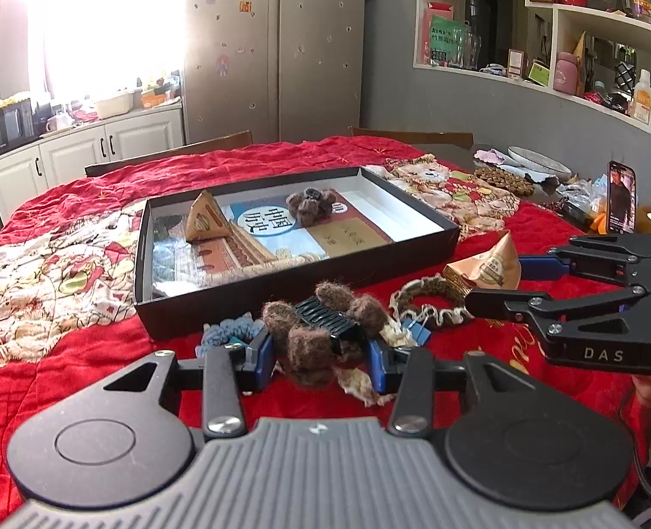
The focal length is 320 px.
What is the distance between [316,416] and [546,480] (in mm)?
167

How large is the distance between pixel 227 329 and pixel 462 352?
18.2 cm

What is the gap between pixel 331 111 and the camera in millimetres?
1532

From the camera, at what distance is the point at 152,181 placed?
0.50 meters

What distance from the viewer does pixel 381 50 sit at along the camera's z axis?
1.38 meters

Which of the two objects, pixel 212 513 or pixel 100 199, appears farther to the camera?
pixel 100 199

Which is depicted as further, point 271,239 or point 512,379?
point 271,239

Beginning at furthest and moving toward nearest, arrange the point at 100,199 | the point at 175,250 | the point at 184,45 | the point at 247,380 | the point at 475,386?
the point at 184,45 > the point at 100,199 > the point at 175,250 > the point at 247,380 > the point at 475,386

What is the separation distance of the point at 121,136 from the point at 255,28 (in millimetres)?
935

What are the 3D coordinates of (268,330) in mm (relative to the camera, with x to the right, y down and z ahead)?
(-25, 29, 135)

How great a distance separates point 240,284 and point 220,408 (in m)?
0.17

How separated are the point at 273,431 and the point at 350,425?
16 mm

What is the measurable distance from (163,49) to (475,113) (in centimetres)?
191.7

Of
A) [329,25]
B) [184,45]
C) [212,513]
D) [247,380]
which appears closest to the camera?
[212,513]

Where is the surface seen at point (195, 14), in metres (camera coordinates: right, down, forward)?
(-0.560, -1.075, 0.976)

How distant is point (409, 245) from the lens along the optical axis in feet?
0.97

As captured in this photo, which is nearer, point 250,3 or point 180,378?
point 180,378

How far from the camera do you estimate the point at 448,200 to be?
48.3 centimetres

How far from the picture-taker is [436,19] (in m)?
1.01

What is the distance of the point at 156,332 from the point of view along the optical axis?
22.3cm

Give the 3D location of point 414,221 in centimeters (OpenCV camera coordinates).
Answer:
(11.1, -5.4, 38.7)

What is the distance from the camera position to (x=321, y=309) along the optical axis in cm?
14.6

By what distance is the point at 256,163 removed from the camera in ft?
1.93
